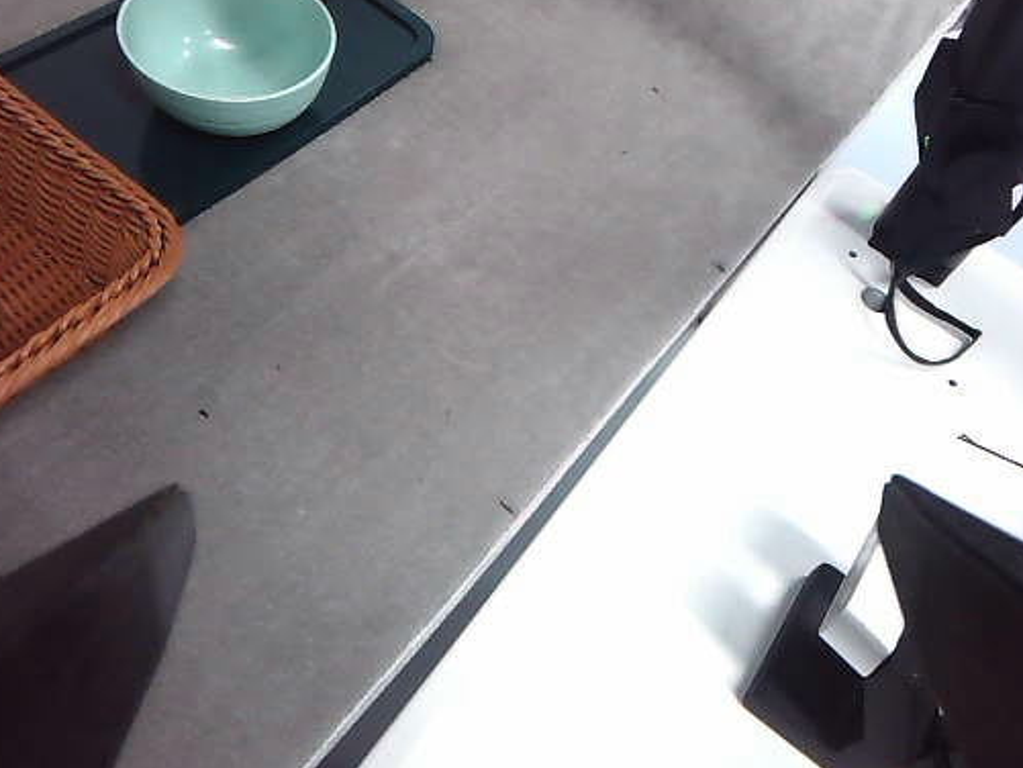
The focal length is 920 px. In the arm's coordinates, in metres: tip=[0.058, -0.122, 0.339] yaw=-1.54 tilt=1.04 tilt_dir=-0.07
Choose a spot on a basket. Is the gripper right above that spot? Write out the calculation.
Basket: pixel (68, 246)
Going straight down, the gripper lands: below the picture
Error right in the picture ≈ -0.200 m
Error up in the picture ≈ 0.261 m
Picture right, in the arm's axes = (cos(yaw), sin(yaw)) = (cos(-1.54), sin(-1.54)) = (0.031, -1.000)
Picture up, in the arm's axes = (-sin(yaw), cos(yaw)) = (1.000, 0.031)
Move = error right × picture right + error up × picture up = -0.200 × (0.031, -1.000) + 0.261 × (1.000, 0.031) = (0.255, 0.208) m
Target = tip + move = (0.058, -0.122) + (0.255, 0.208) = (0.313, 0.086) m
Length of the move = √(0.255² + 0.208²) = 0.329 m
Lined up (within 0.02 m)? 0.329 ≥ 0.02, so no
